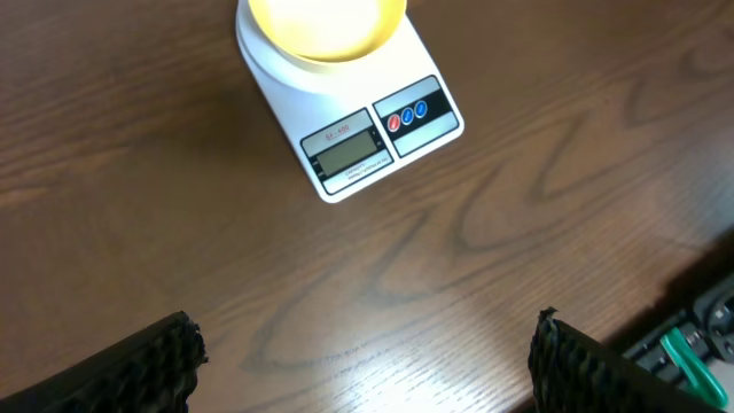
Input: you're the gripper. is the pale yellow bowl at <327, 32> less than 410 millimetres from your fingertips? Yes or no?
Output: yes
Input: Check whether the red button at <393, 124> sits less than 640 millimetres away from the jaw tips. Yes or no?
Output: yes
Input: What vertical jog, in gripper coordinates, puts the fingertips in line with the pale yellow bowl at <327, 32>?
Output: Move 67 millimetres up.
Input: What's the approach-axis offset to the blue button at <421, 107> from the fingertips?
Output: 278 millimetres along the approach axis.
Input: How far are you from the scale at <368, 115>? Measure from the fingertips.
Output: Close to 265 millimetres.
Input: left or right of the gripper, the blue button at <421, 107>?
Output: My answer: right.
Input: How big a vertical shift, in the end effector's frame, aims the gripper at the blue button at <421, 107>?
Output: 4 millimetres up.
